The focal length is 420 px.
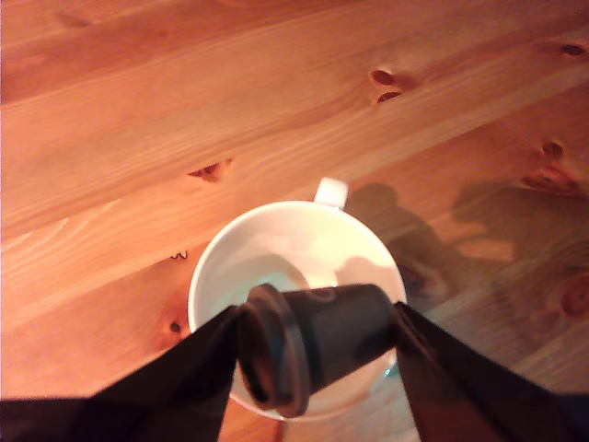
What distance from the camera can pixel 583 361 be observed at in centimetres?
23.8

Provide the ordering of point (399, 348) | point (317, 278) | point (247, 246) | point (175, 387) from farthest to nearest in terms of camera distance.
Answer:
1. point (317, 278)
2. point (247, 246)
3. point (399, 348)
4. point (175, 387)

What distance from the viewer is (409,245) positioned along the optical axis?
255mm

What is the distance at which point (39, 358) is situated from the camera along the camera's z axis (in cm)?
21.1

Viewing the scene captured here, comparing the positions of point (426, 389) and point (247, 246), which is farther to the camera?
point (247, 246)

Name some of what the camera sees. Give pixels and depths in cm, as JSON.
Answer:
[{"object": "coffee cup", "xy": [216, 267], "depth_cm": 17.1}, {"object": "dark grey coffee capsule", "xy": [317, 348], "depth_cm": 10.4}]

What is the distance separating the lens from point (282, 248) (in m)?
0.20

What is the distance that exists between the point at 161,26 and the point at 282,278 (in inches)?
8.19

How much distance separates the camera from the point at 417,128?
29.0 cm

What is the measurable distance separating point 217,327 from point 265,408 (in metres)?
0.03

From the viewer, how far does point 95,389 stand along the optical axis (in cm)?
20.8

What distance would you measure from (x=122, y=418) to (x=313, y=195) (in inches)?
8.03

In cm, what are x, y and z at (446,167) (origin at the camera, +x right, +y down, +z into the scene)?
(10.2, -3.6, 28.0)

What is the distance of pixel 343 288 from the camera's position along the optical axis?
0.410ft

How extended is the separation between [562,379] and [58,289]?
0.28 m

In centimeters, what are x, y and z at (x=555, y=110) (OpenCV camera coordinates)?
(19.2, -8.1, 30.8)

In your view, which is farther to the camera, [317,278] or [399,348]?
[317,278]

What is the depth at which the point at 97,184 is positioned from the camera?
25.0cm
